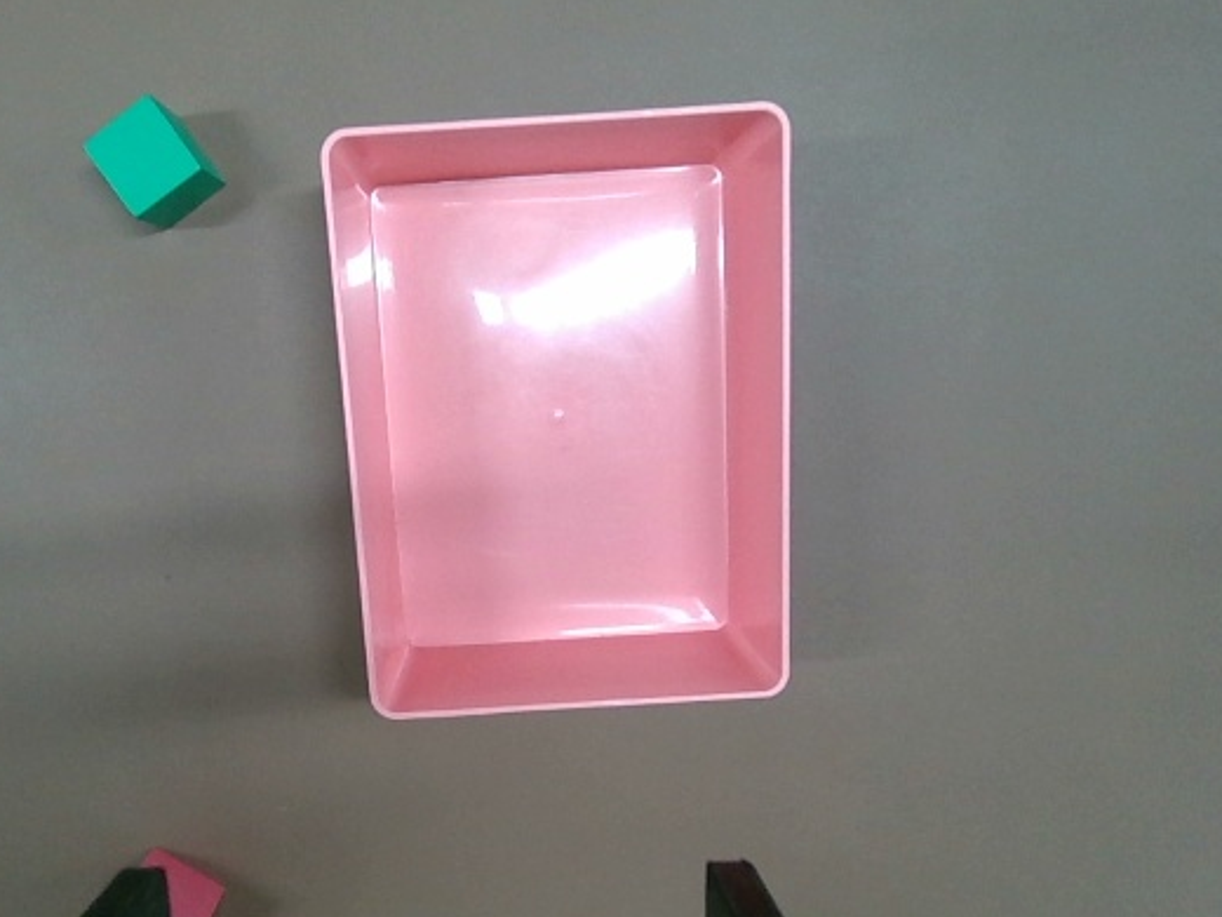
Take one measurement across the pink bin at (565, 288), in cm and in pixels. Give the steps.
Real span ~ 32.1 cm
Edge pixels: (553, 118), (591, 703)
Apparent span = sqrt((591 - 553)**2 + (703 - 118)**2) = 586 px
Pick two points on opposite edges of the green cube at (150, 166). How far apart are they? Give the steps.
Real span ~ 5.4 cm
Edge pixels: (115, 193), (190, 136)
Apparent span = sqrt((190 - 115)**2 + (193 - 136)**2) = 94 px
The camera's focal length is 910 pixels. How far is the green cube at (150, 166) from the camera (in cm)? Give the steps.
Depth = focal length * real span / apparent span = 910 * 5.4 / 94 = 52.3 cm
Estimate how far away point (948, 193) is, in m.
0.557
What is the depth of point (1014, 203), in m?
0.558
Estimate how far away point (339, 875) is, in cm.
65.7
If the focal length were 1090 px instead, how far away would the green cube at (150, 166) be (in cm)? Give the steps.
Depth = focal length * real span / apparent span = 1090 * 5.4 / 94 = 62.6 cm
